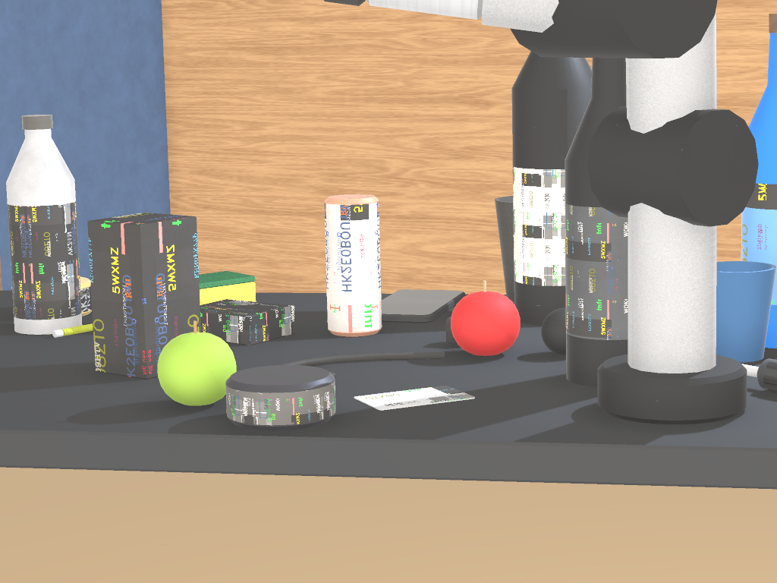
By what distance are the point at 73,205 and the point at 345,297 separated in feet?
0.973

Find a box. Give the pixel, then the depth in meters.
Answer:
(247, 321), 1.698 meters

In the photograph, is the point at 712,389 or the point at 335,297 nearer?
the point at 712,389

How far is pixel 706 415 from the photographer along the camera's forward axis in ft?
4.415

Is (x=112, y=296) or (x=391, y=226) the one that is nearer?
(x=112, y=296)

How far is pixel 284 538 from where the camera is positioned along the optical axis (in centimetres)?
324.7

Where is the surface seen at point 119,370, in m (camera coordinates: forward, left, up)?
(1.576, 0.237, -0.070)

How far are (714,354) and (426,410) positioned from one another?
229 mm

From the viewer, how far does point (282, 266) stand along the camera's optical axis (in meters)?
5.254

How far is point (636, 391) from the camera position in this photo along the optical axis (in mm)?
1352

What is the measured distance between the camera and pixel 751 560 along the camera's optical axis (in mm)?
3058

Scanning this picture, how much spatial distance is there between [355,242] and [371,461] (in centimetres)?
42.5

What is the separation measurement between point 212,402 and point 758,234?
529mm

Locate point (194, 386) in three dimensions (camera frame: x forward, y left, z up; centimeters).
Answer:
(142.1, 15.4, -7.6)

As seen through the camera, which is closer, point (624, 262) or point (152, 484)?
point (624, 262)

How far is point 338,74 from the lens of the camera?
16.601 ft

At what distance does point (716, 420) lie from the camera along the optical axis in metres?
1.355

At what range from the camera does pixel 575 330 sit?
149.1 cm
